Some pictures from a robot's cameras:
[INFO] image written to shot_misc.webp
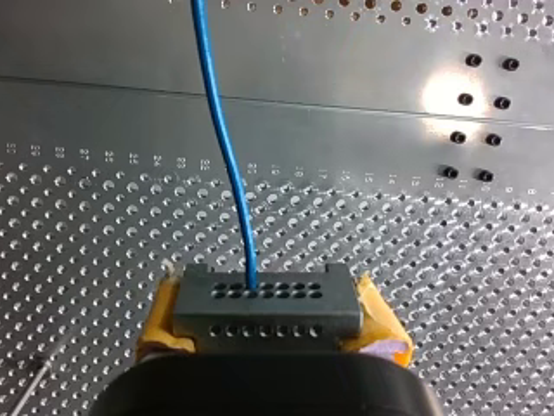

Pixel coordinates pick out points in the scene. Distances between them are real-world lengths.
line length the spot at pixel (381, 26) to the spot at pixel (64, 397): 0.439 m
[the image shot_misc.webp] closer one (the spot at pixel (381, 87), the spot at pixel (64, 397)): the spot at pixel (381, 87)
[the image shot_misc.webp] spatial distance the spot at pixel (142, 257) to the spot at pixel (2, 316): 0.143 m
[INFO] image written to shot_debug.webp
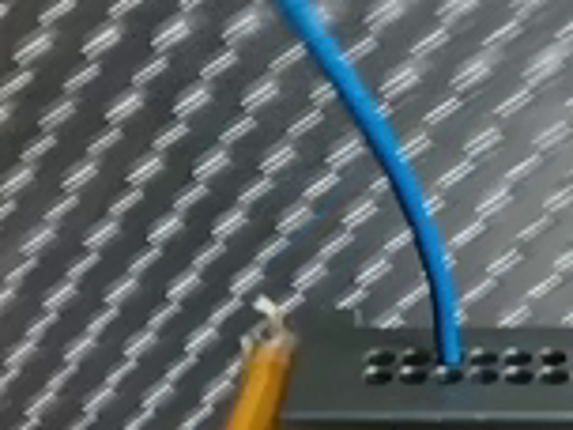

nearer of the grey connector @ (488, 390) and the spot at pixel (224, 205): the grey connector @ (488, 390)
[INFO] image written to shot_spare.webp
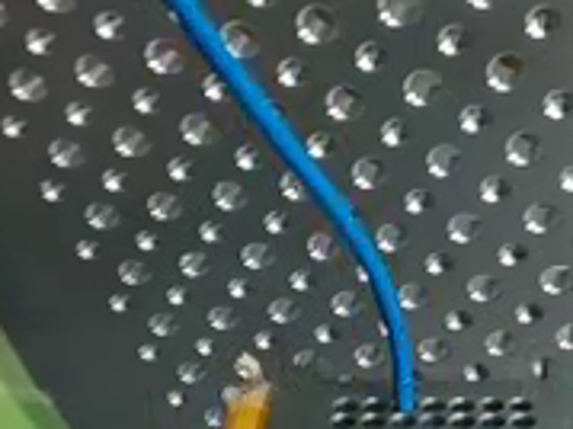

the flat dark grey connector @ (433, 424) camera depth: 0.126 m
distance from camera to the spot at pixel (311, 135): 0.242 m
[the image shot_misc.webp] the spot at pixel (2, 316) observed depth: 0.467 m
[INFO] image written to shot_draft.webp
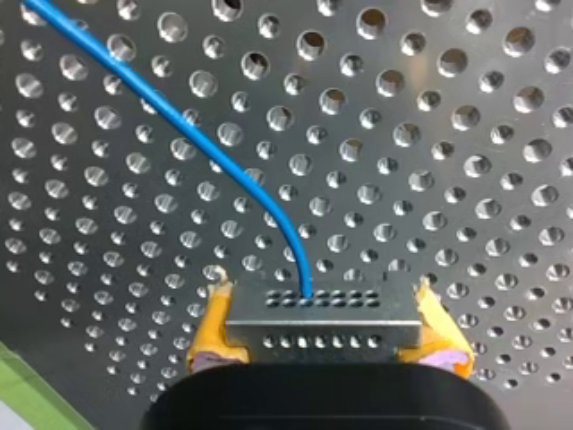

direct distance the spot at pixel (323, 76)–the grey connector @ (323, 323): 0.093 m
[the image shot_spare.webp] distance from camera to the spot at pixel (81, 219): 0.281 m
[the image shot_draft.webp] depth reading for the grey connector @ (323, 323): 0.119 m
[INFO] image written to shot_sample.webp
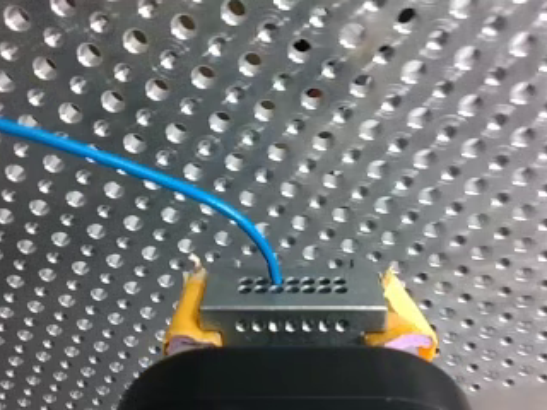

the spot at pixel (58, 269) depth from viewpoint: 0.276 m
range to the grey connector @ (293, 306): 0.119 m
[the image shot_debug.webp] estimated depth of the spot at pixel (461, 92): 0.310 m
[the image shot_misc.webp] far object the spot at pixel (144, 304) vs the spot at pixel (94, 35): the spot at pixel (144, 304)
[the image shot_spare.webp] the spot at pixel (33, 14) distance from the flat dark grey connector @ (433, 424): 0.163 m
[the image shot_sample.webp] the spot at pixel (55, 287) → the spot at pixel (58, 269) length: 0.015 m
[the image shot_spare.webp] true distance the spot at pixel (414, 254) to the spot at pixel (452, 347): 0.034 m
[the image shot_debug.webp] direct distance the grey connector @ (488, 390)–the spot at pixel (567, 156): 0.201 m
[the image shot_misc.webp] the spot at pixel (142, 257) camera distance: 0.457 m
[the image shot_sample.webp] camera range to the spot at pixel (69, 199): 0.250 m
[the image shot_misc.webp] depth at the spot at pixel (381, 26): 0.413 m
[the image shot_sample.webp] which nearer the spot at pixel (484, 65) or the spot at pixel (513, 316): the spot at pixel (484, 65)
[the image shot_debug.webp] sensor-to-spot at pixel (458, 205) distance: 0.326 m
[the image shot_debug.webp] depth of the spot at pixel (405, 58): 0.309 m
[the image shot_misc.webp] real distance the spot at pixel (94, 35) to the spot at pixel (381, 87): 0.230 m
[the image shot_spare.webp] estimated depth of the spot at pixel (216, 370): 0.303 m
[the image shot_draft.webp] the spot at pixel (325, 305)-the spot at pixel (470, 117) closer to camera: the spot at pixel (325, 305)
